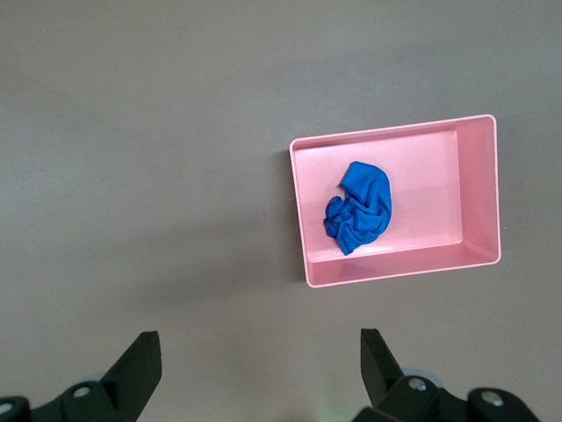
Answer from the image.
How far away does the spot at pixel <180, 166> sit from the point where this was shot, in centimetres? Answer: approx. 62.2 cm
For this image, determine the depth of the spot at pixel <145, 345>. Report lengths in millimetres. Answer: approx. 135 mm
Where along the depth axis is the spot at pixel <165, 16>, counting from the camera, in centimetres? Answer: approx. 58.0 cm
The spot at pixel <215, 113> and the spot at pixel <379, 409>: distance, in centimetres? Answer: approx. 58.3 cm
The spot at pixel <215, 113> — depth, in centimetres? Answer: approx. 60.7 cm
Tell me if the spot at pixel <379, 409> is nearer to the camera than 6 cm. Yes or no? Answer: no
